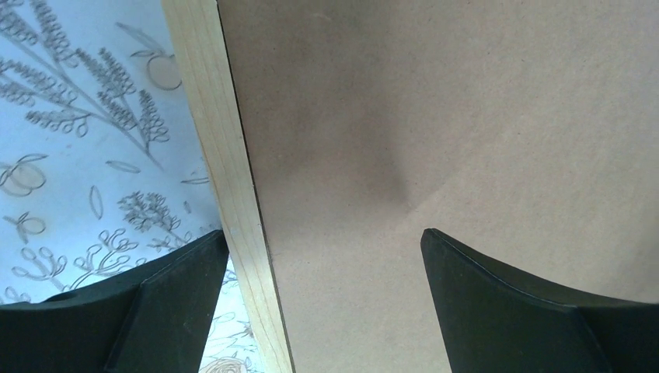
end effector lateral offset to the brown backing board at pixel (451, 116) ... Right: 60 millimetres
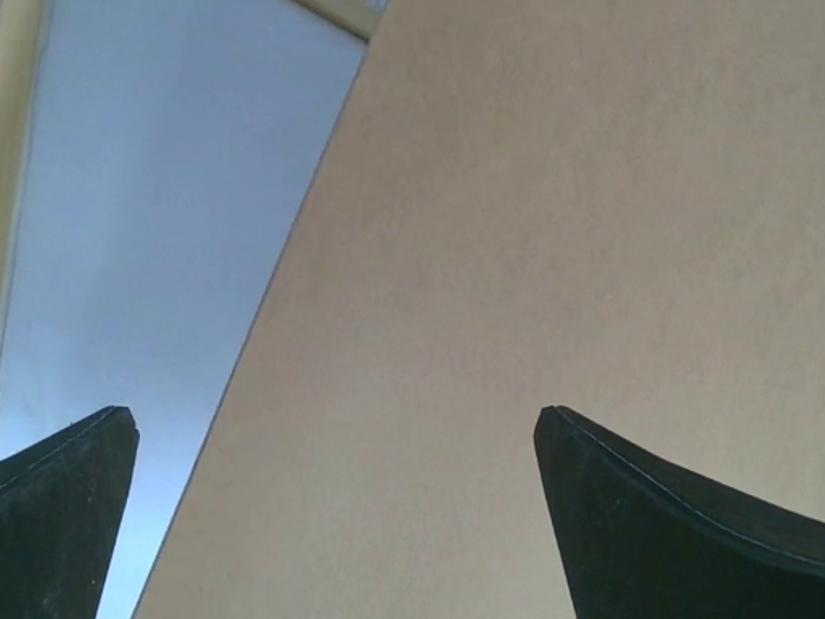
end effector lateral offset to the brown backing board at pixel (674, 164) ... Right: 111 millimetres
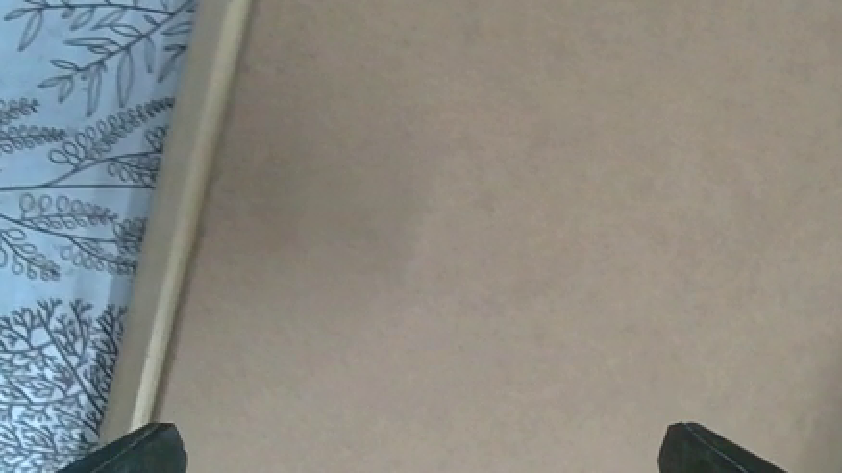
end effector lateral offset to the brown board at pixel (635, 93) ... Right: 55 millimetres
